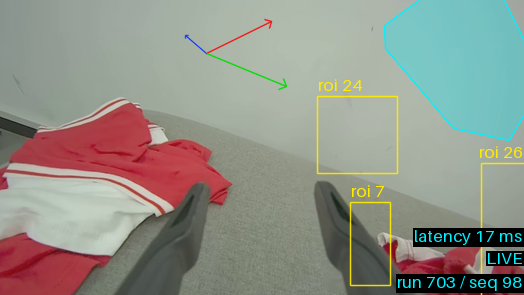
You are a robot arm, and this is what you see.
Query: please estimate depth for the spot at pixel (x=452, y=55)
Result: 59.6 cm.
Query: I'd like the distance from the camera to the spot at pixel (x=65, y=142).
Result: 25.6 cm.
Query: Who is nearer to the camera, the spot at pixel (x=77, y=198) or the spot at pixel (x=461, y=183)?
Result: The spot at pixel (x=77, y=198).
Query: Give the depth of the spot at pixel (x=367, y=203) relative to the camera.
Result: 36.8 cm.
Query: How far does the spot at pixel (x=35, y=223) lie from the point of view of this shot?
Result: 16.6 cm.
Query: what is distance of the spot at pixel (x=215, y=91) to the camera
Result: 66.6 cm.
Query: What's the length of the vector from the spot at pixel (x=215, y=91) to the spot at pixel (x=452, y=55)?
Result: 55.0 cm.
